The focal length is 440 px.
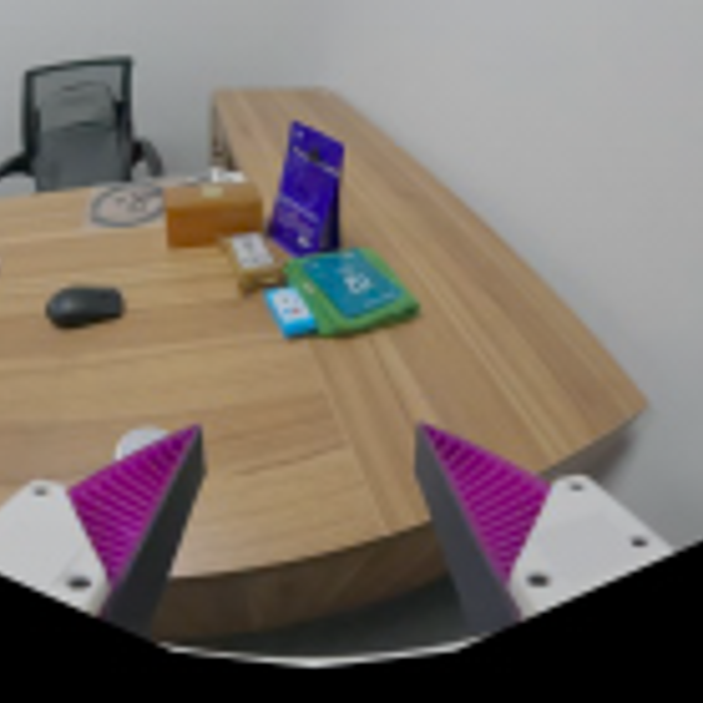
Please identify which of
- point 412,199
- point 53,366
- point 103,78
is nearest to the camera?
point 53,366

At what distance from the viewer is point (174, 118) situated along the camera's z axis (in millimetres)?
1635

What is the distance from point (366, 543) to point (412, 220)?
623 mm

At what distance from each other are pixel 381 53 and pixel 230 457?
4.064ft

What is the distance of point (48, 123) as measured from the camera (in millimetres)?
1012

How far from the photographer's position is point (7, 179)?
1.49 metres

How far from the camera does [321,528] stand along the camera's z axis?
39.5 centimetres

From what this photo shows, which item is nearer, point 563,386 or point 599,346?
point 563,386

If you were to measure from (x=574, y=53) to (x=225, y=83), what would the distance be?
1.55m

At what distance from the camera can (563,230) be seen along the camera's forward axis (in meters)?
0.74

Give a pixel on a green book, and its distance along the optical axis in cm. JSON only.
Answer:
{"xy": [351, 290], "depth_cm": 59.5}

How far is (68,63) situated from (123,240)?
103.9 cm

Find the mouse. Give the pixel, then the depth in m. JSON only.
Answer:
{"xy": [83, 305], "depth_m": 0.490}

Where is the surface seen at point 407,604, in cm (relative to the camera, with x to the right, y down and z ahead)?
(17.2, 74.5, 111.8)

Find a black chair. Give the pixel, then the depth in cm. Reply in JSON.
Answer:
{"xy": [78, 123], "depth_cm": 105.3}

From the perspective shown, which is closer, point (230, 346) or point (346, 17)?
point (230, 346)

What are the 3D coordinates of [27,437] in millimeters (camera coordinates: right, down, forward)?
(-339, 112, 376)

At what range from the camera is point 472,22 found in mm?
758

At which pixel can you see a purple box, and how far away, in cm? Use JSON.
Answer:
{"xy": [305, 189], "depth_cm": 62.2}

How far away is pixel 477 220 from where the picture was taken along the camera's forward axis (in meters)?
0.88

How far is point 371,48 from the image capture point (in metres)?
1.16
